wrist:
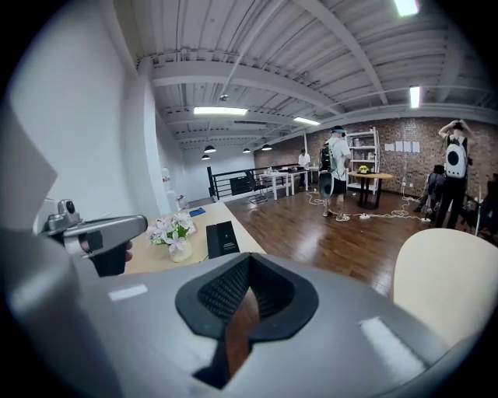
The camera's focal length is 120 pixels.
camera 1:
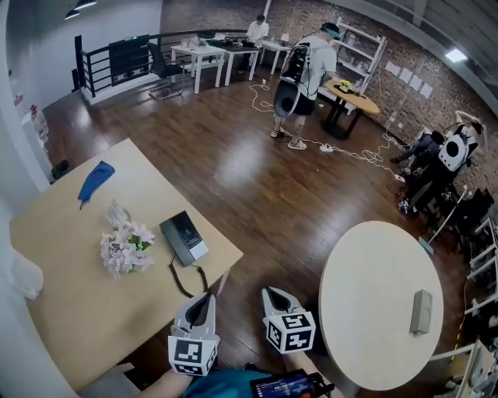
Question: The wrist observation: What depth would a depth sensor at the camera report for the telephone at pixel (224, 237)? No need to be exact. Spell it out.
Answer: Forty-five centimetres.

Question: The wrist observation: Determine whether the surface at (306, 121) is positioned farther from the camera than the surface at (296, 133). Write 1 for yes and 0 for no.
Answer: 0

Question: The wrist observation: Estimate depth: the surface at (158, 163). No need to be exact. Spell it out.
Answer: One hundred forty-four centimetres.

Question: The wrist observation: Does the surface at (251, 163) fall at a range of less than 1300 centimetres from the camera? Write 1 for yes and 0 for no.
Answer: 1

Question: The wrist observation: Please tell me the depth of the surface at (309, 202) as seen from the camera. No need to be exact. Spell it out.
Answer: Two hundred eighty-seven centimetres.

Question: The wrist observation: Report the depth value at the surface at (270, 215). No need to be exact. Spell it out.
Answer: Two hundred forty-four centimetres.

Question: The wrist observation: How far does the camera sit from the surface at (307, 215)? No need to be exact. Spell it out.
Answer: Two hundred twenty-four centimetres.

